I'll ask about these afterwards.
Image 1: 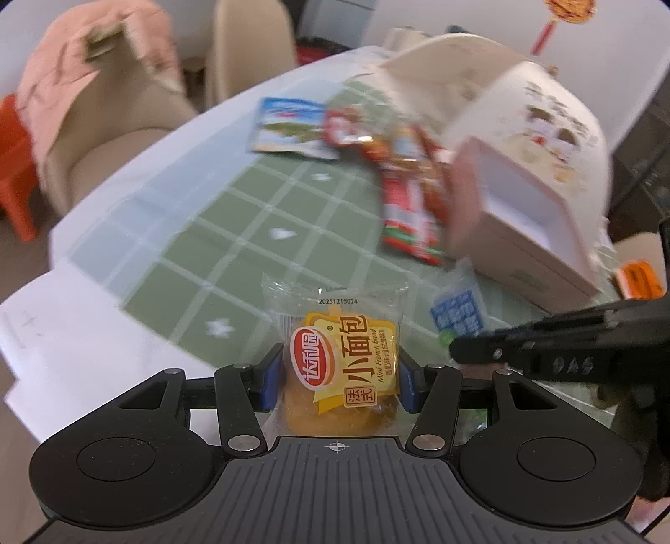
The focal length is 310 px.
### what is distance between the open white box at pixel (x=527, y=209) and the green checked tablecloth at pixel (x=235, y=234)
Estimated: 0.439m.

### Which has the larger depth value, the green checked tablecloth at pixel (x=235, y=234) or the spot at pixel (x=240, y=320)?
The green checked tablecloth at pixel (x=235, y=234) lies farther out.

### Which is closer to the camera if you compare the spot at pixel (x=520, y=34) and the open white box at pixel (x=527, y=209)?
That would be the open white box at pixel (x=527, y=209).

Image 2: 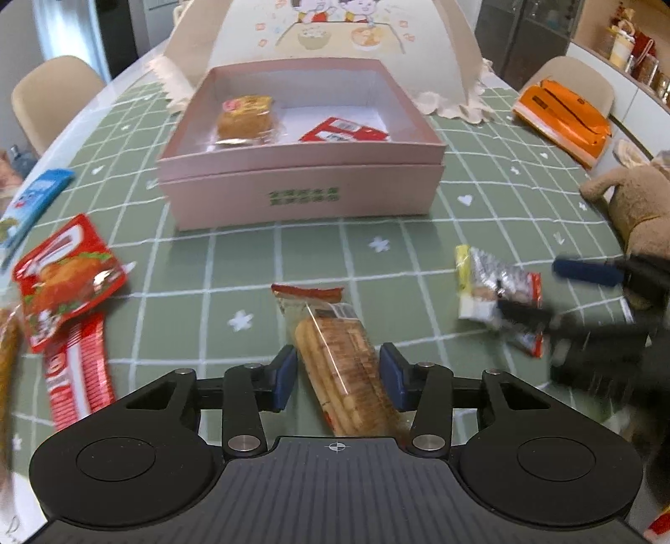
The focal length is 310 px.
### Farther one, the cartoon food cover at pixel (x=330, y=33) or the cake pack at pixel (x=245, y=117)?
I'd go with the cartoon food cover.

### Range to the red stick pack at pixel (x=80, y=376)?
Depth: 0.138m.

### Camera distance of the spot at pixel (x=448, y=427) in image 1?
Looks like 0.064m.

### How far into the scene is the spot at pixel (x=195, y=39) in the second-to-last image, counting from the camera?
Around 1.670m.

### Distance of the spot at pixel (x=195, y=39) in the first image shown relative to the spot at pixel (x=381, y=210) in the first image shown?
2.429m

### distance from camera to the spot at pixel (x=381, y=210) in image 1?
Somewhere near 0.319m.

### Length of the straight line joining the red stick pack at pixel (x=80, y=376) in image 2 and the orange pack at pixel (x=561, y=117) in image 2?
Roughly 0.612m.

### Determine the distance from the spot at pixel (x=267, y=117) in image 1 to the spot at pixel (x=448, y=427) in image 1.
About 0.376m apart.

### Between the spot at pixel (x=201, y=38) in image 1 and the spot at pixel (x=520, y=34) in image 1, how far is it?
It's about 2.212m.

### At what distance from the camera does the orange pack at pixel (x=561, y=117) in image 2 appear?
The orange pack at pixel (x=561, y=117) in image 2 sits about 0.333m away.

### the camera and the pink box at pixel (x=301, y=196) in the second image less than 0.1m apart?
Nope.

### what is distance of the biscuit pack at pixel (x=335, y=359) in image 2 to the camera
About 0.134m.

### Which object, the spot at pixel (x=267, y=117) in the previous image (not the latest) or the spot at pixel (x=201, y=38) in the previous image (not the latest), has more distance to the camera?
My answer is the spot at pixel (x=201, y=38) in the previous image (not the latest).

